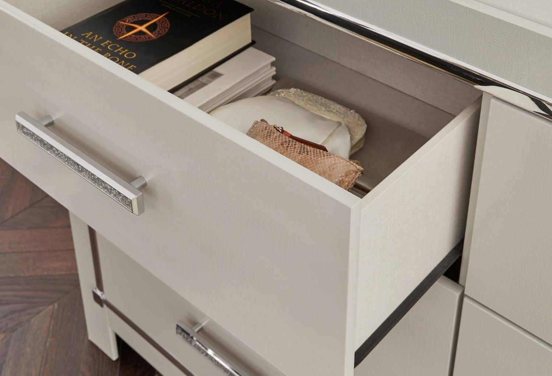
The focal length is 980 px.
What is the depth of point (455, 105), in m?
1.051
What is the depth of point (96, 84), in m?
0.882
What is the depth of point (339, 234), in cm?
75.8
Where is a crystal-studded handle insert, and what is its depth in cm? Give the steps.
Position in the image: (82, 164)
Opposite edges: (15, 118), (143, 207)
Size in the image = sqrt((143 - 15)^2 + (207 - 118)^2) = 156 px
Actual size: about 15.0 cm
Depth = focal length * actual size / size in the image = 980 * 15.0 / 156 = 94.2 cm
